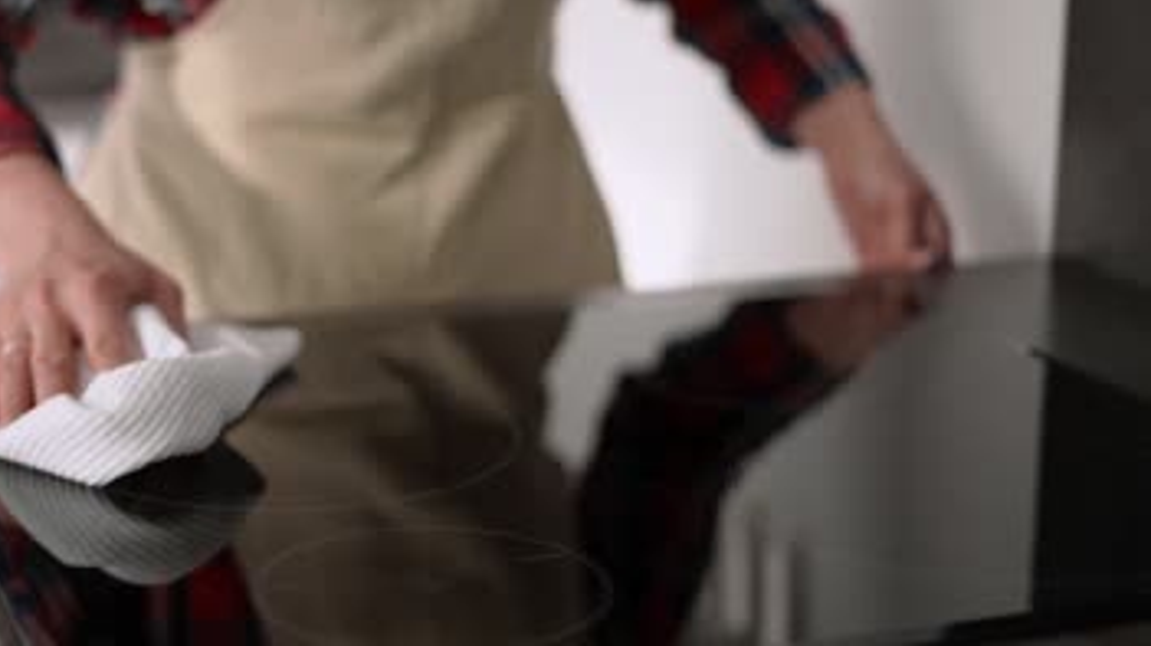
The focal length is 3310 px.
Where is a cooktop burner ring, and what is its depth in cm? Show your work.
Position in the image: (349, 506)
Opposite edges: (119, 500), (526, 454)
Size in pixels = sqrt((526 - 119)^2 + (500 - 454)^2) = 410 px
True size ≈ 21.1 cm
Distance from the camera = focal length * true size / size in pixels = 3310 * 21.1 / 410 = 170.3 cm
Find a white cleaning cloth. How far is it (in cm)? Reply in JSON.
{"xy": [103, 401], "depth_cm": 162.1}
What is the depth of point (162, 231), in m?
2.134
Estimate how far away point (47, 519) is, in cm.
159.4
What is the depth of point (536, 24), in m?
2.152
